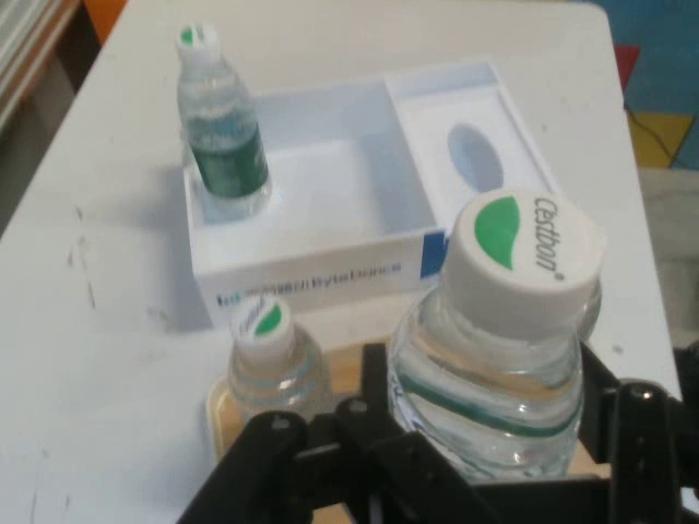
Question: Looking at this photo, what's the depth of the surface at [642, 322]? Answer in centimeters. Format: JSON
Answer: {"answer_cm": 55.3}

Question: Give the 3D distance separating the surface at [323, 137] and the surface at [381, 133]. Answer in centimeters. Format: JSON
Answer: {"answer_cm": 6.0}

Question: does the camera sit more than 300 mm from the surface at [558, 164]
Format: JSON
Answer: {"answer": true}

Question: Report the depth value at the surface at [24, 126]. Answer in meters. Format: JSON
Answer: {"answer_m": 1.003}

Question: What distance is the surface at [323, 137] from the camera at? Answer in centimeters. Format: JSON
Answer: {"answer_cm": 66.7}

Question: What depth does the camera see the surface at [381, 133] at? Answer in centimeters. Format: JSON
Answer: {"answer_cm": 67.8}

